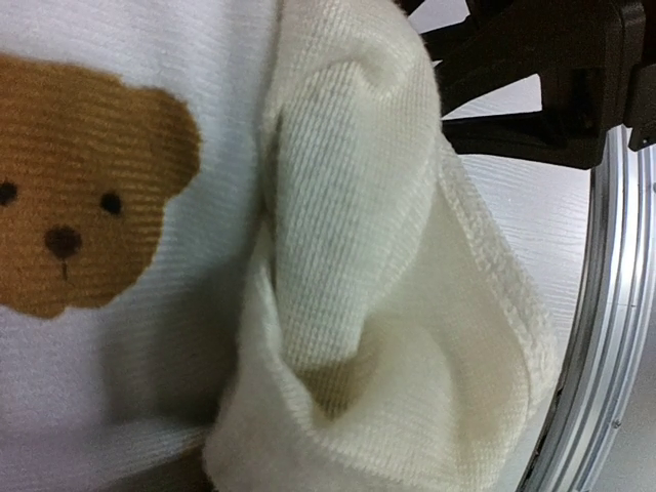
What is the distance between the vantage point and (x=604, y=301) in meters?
0.232

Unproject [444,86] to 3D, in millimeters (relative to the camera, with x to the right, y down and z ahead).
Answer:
(36, -44, 89)

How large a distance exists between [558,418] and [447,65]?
312mm

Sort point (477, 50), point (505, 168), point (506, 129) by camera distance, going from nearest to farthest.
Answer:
point (477, 50)
point (506, 129)
point (505, 168)

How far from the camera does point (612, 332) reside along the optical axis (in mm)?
231

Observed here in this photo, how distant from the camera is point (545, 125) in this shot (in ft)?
0.329

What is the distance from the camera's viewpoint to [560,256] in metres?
0.232

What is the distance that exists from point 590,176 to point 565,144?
219 mm

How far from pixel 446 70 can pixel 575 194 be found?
232 millimetres

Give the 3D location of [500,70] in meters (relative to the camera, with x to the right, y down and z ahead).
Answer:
(0.049, -0.045, 0.076)

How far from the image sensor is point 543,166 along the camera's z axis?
230 mm

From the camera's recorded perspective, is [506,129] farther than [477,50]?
Yes

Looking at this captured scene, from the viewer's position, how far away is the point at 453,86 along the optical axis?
87mm

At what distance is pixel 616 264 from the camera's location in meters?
0.231

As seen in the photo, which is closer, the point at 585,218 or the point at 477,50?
the point at 477,50

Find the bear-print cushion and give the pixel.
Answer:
(87, 195)

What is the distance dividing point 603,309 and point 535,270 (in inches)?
3.69

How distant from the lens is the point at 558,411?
0.234 metres
